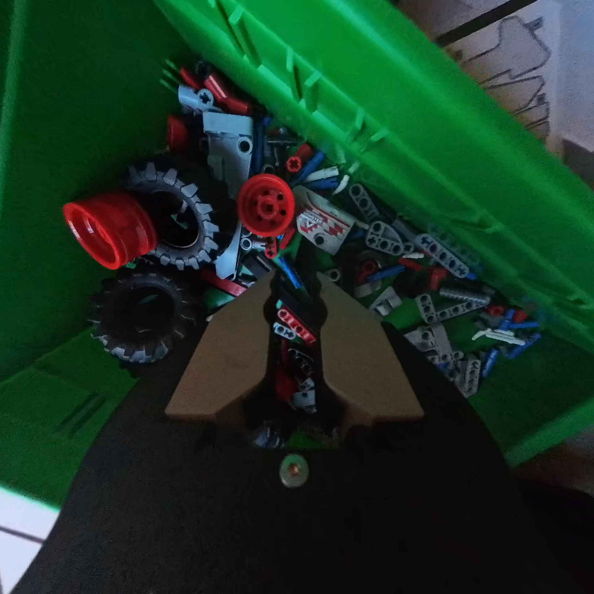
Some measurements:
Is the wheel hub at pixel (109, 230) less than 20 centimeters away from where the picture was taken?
Yep
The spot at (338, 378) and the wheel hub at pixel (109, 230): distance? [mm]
103 millimeters
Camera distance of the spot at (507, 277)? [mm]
118 millimeters
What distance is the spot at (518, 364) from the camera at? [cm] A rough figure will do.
17 centimeters
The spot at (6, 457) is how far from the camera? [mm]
118 millimeters
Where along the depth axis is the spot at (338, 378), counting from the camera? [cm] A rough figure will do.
7 centimeters
